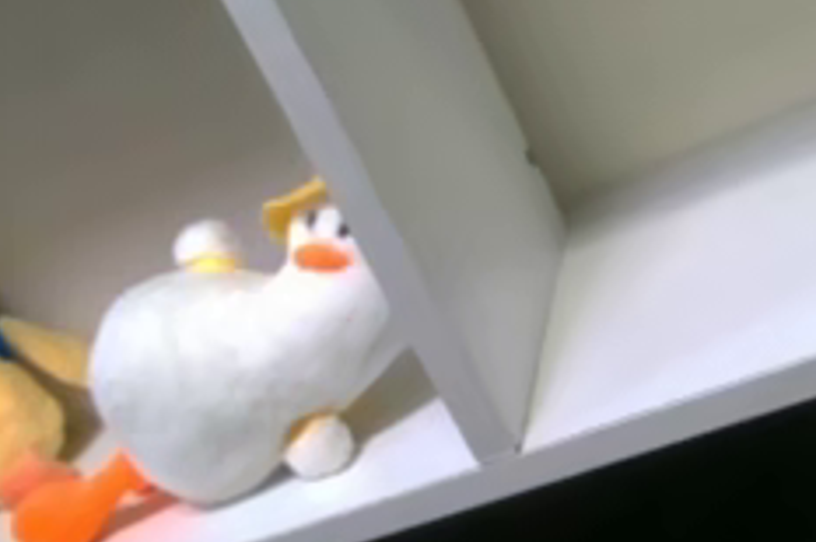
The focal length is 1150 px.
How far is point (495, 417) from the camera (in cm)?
32.1
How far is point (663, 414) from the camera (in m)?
0.312
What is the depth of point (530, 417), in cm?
34.0
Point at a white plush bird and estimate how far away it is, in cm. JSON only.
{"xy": [239, 351], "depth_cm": 34.9}
